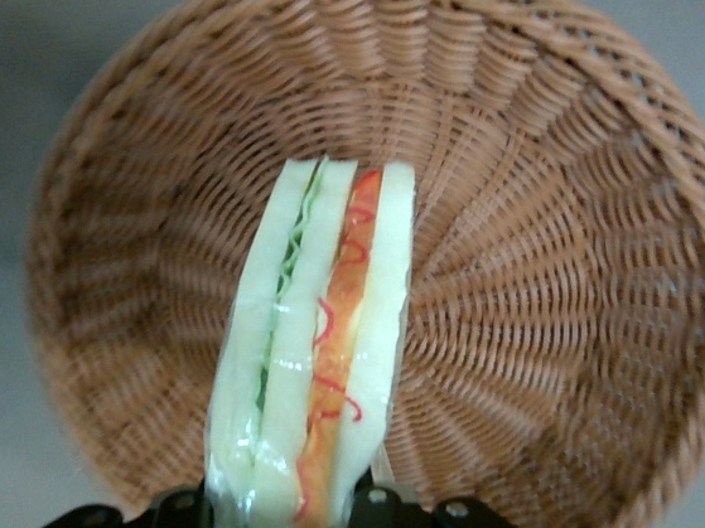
The point at (404,57) and the weave near (558,211) sit about 9 cm from each other.
The weave near (558,211) appears at a camera distance of 21 cm.
In terms of distance to the camera, between the point at (115,121) and the point at (105,272) the larger belongs to the point at (105,272).
